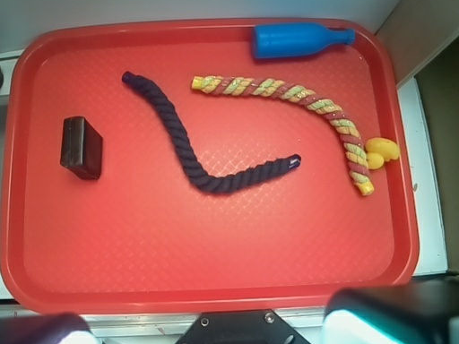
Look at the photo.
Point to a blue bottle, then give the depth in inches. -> column 297, row 40, 11.8 inches
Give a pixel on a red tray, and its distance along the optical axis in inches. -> column 212, row 245, 11.9 inches
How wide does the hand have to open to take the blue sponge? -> I don't see the blue sponge anywhere in the frame.
